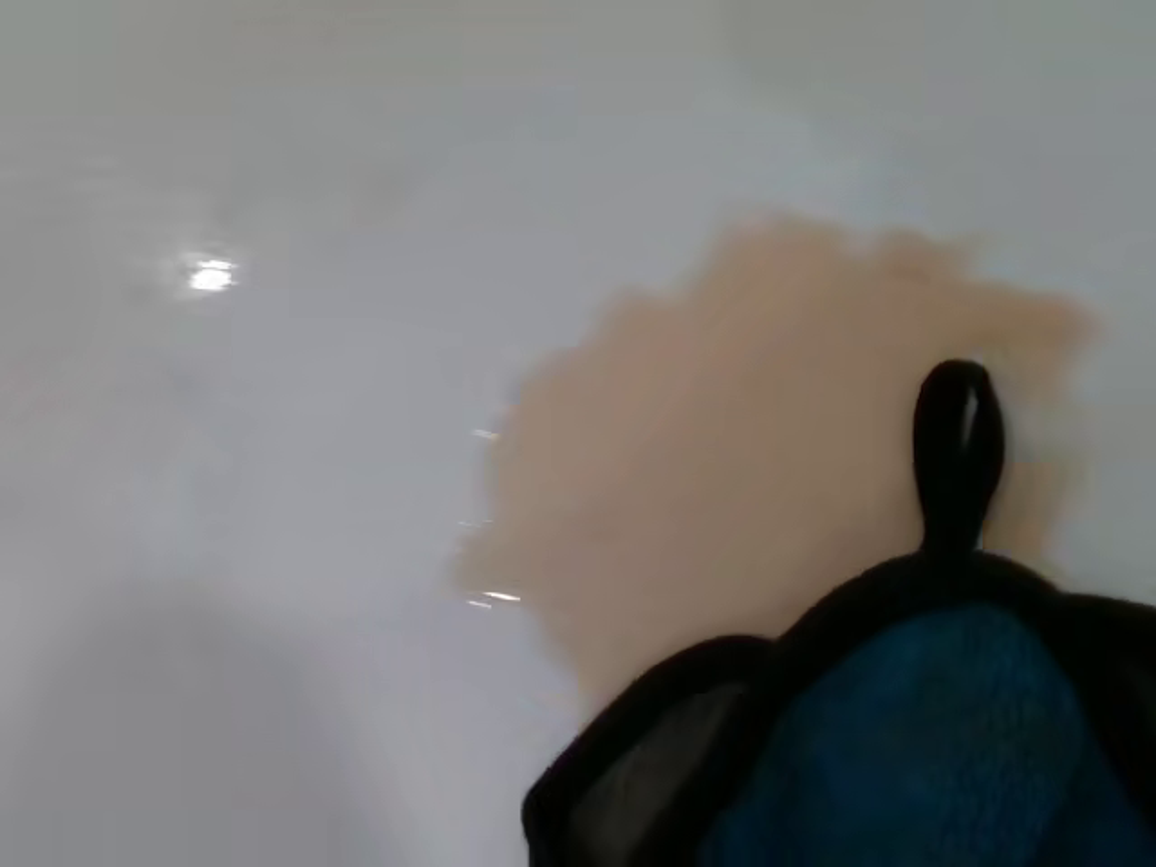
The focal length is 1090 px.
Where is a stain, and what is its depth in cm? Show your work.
Pixel: (699, 468)
Opposite edges: (538, 617), (968, 248)
Size in the image = √((968 − 538)² + (617 − 248)²) = 567 px
Real size ≈ 10.7 cm
Depth = focal length × real size ÷ size in the image = 1090 × 10.7 ÷ 567 = 20.6 cm
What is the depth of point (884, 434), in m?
0.204
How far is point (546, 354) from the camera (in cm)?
21.6
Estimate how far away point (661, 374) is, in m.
0.213
